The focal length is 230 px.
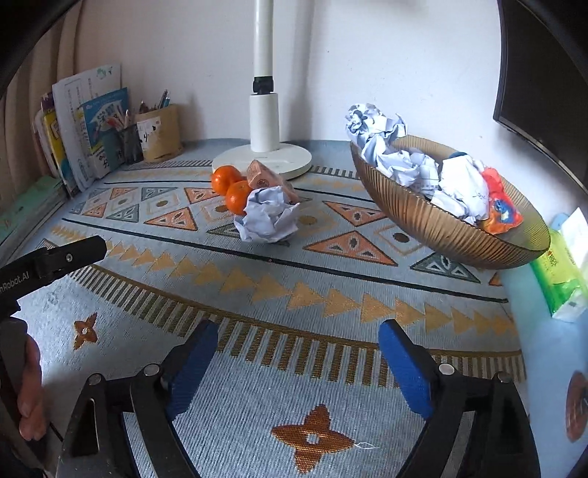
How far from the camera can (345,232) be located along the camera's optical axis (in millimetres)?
219

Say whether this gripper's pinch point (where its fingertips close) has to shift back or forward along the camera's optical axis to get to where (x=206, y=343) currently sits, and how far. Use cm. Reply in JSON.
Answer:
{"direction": "back", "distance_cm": 3.9}

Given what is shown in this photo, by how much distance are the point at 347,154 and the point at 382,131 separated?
20.1 centimetres

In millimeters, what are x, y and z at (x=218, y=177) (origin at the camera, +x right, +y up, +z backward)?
(-92, 99, -244)

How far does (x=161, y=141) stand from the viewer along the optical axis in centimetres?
35.3

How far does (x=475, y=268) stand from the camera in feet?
0.612

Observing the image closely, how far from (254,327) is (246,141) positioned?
0.390 metres

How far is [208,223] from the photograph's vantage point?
0.746 feet

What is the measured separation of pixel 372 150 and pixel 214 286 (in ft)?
0.597

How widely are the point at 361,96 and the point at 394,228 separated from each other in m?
0.255

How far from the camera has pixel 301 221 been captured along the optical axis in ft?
0.753

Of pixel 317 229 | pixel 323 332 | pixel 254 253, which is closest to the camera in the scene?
pixel 323 332

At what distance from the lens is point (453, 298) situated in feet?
0.531

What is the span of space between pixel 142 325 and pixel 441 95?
0.505 meters

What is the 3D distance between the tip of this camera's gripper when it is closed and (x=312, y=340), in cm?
2.1

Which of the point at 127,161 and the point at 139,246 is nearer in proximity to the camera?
the point at 139,246

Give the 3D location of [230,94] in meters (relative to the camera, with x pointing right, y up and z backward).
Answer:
(-0.129, 0.324, -0.341)

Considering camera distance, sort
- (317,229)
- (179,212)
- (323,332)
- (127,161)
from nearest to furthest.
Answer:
(323,332)
(317,229)
(179,212)
(127,161)

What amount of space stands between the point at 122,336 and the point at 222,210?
0.557 ft

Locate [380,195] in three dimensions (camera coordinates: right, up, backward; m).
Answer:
(0.071, 0.055, -0.179)

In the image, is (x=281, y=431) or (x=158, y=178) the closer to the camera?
(x=281, y=431)

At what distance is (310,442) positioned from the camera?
0.309 ft

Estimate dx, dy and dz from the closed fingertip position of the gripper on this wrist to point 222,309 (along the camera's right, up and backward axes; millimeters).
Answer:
(-54, 1, -25)

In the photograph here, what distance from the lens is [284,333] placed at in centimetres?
14.3

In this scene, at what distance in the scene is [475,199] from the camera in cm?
15.4

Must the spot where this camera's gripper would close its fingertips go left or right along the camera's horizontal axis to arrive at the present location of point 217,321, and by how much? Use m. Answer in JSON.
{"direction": "left", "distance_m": 0.056}

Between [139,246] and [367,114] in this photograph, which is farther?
[139,246]
